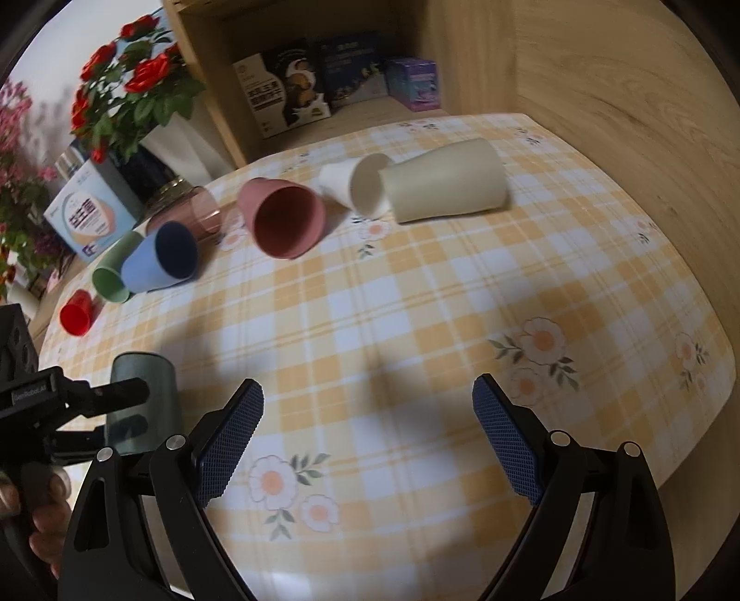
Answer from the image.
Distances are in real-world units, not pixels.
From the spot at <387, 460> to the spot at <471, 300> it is 5.1 inches.
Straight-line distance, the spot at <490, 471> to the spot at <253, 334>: 8.1 inches.
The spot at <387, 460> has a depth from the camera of 6.1 inches.
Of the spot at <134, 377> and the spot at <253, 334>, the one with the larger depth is the spot at <253, 334>.
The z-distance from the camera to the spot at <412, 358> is 7.5 inches.
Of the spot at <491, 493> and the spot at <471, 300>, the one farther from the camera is the spot at <471, 300>.
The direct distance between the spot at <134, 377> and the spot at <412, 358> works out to 8.2 inches.
